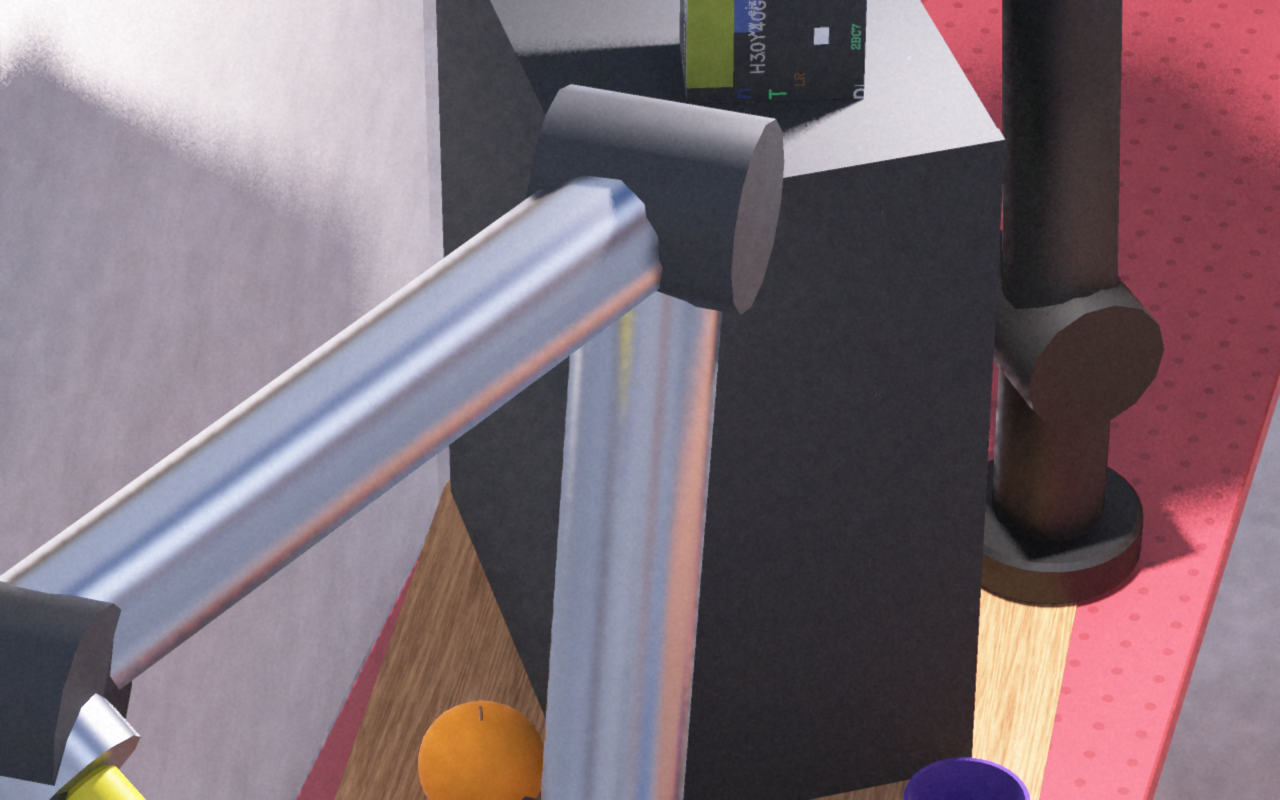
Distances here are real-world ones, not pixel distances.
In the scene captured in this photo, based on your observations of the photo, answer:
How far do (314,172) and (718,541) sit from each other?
1.111m

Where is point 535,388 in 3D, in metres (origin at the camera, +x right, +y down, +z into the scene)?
(-0.064, -0.007, 3.157)

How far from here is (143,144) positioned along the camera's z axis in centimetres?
370.7

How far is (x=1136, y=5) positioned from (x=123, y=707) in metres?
1.566

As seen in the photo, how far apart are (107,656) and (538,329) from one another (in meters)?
0.312

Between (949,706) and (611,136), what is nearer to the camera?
(611,136)

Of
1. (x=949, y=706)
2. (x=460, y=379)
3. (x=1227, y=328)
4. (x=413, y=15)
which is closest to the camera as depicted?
(x=460, y=379)

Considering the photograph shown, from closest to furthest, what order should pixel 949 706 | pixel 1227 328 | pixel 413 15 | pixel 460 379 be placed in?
pixel 460 379
pixel 949 706
pixel 1227 328
pixel 413 15

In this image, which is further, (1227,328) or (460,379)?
(1227,328)

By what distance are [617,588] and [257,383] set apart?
1.242m

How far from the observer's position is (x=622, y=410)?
2831 millimetres

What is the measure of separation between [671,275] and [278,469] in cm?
27.3

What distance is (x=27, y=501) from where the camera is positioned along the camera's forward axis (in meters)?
3.599

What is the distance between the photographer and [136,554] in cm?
258.3

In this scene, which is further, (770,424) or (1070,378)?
(1070,378)

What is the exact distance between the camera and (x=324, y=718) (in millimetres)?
4440

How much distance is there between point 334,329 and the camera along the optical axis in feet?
13.985

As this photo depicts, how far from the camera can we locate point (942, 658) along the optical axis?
3208 millimetres

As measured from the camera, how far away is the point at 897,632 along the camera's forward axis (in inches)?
125.35

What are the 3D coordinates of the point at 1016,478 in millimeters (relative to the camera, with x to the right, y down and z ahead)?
(246, 51, 3373)

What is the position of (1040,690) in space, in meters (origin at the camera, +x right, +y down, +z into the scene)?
(0.259, 0.188, 3.331)

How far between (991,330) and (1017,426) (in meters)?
0.299

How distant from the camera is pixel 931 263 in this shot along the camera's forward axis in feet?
9.883
